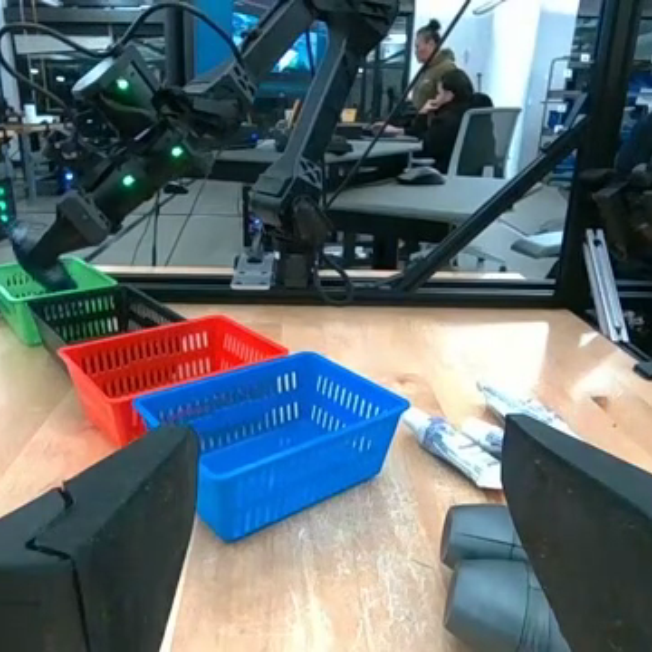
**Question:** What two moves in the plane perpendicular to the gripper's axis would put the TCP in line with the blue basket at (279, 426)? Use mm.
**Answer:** Left by 21 millimetres and down by 166 millimetres.

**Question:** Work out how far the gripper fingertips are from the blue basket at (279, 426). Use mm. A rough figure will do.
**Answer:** 345 millimetres.

